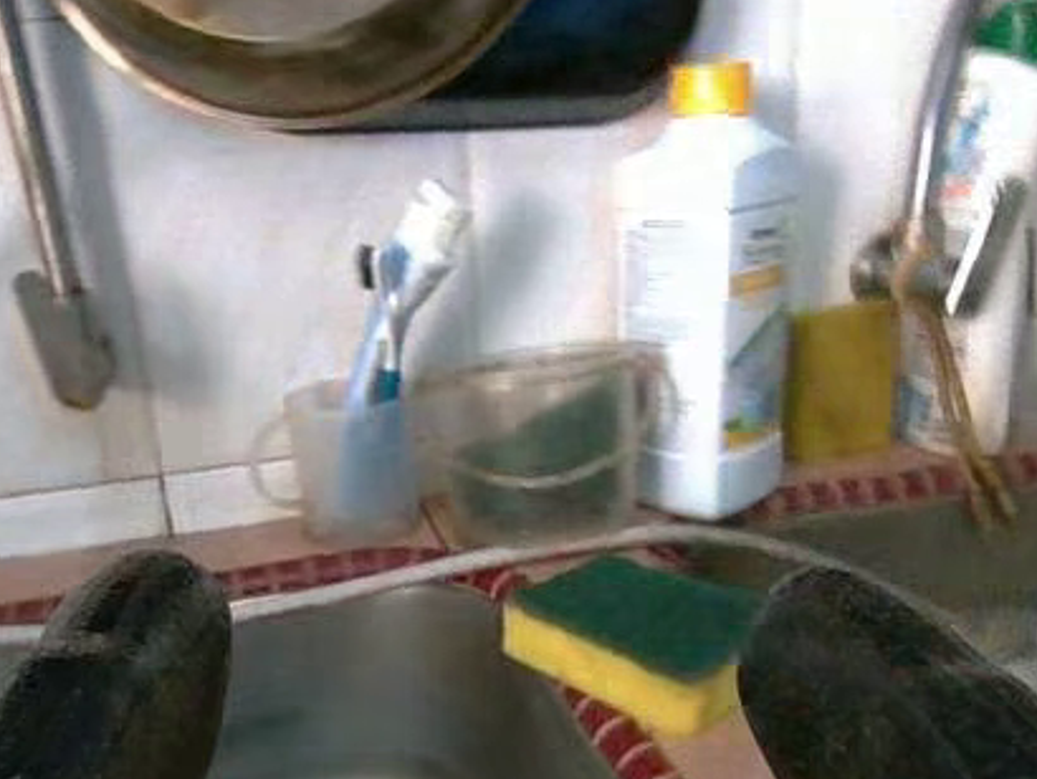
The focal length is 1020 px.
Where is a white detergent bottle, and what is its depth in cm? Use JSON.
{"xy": [699, 201], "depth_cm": 48.3}
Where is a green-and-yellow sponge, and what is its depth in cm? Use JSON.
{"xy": [633, 633], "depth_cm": 38.5}
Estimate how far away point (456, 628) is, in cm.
51.0
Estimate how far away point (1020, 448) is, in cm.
60.1
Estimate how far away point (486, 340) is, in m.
0.58
